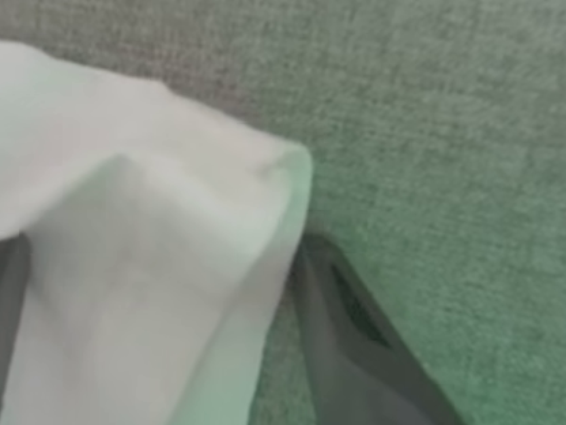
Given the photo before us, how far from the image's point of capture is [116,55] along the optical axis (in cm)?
8.6

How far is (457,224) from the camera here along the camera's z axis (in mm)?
94

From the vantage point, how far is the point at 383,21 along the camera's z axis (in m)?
0.088

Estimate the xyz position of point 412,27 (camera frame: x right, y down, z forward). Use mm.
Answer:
(16, -24, 88)

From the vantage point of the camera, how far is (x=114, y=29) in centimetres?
8.5

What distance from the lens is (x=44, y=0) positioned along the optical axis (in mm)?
84

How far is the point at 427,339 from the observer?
3.80 inches

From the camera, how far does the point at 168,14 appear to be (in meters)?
0.085

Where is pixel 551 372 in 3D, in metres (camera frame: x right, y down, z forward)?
(0.035, 0.021, 0.099)

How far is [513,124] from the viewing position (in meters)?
0.092

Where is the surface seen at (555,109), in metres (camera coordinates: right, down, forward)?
(0.034, -0.014, 0.093)

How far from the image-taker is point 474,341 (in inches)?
3.82
